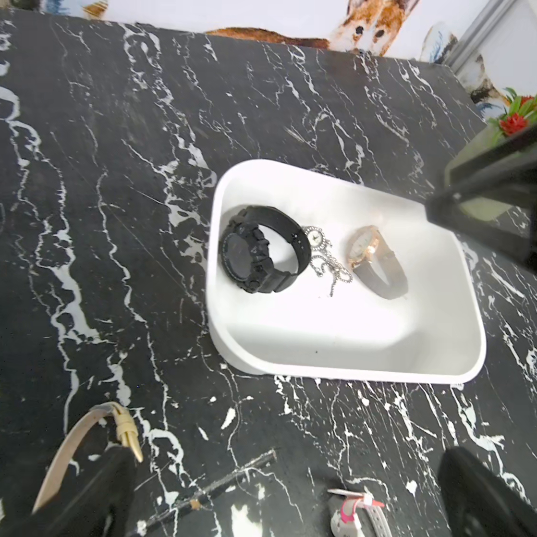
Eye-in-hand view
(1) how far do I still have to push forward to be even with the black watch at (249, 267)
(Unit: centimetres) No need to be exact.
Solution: About 16 cm, forward only.
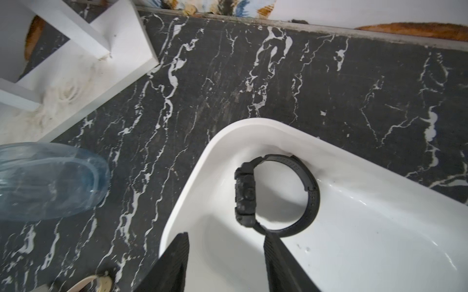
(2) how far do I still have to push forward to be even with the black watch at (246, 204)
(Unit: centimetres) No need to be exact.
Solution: About 4 cm, forward only.
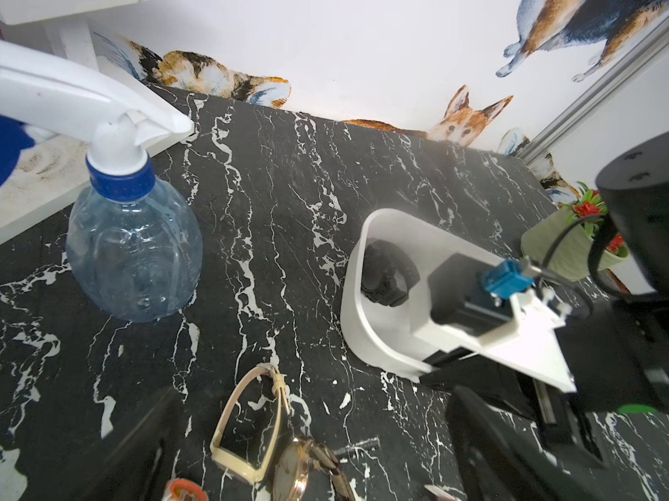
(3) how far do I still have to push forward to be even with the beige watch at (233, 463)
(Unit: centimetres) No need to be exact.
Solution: About 4 cm, forward only.
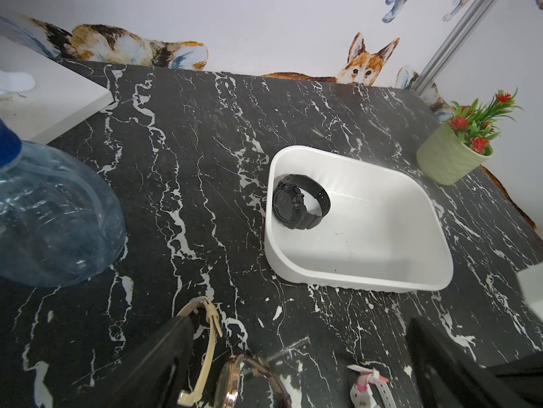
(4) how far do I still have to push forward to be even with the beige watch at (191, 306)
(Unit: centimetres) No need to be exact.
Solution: About 9 cm, forward only.
